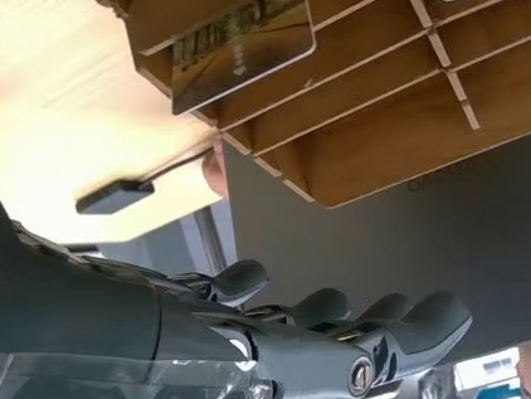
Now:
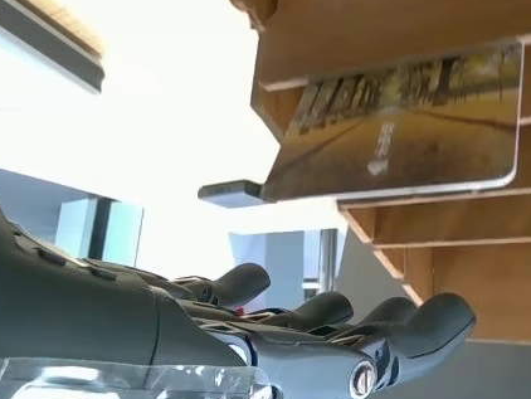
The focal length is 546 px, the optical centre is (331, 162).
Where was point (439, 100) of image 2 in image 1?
[263, 22]
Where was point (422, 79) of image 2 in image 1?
[249, 14]
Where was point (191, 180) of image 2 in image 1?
[67, 197]
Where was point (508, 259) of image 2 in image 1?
[350, 140]
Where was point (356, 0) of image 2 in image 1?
out of view
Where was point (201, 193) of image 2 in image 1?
[80, 206]
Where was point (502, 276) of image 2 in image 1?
[349, 152]
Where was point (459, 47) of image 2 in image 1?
out of view
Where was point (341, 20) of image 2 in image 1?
out of view
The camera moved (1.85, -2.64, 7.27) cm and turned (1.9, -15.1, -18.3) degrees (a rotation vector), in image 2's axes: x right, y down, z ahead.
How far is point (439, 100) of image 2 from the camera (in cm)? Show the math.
Same point in image 1: (263, 22)
Lens distortion: small
Corrected for the turn = (263, 22) rotated by (-1.9, 15.1, 18.3) degrees = (450, 48)
Shift in y = 48 - 100 = -52 px
Pixels from centre = 48 - 162 = -114 px
Depth = (focal length · move down - pixels from centre · move ahead) / shift = (546 · (-2.64) - (-114) · 7.27) / (-52) = (-1441.44 - (-828.78)) / (-52) = -612.66 / (-52) = 11.8 cm
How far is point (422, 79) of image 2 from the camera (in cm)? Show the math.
Same point in image 1: (249, 14)
Lens distortion: small
Corrected for the turn = (249, 14) rotated by (-1.9, 15.1, 18.3) degrees = (439, 37)
Shift in y = 37 - 79 = -42 px
Pixels from centre = 37 - 162 = -125 px
Depth = (focal length · move down - pixels from centre · move ahead) / shift = (546 · (-2.64) - (-125) · 7.27) / (-42) = (-1441.44 - (-908.75)) / (-42) = -532.69 / (-42) = 12.7 cm
